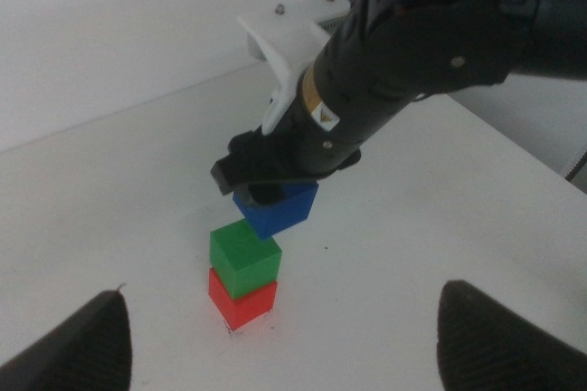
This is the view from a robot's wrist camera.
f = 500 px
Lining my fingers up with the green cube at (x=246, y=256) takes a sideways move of 2.2 centimeters to the left.
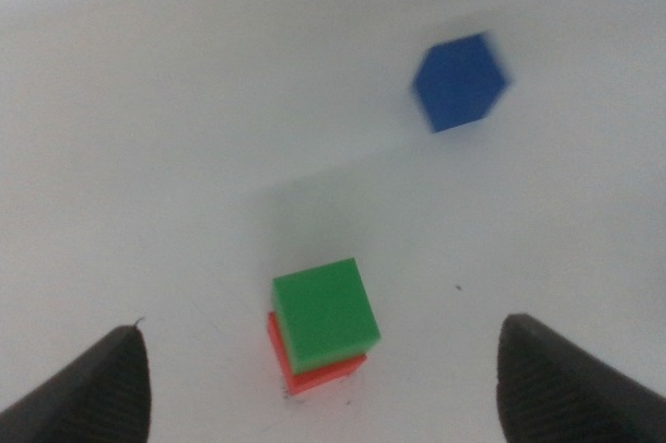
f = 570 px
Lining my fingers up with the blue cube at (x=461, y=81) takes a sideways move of 11.8 centimeters to the right.
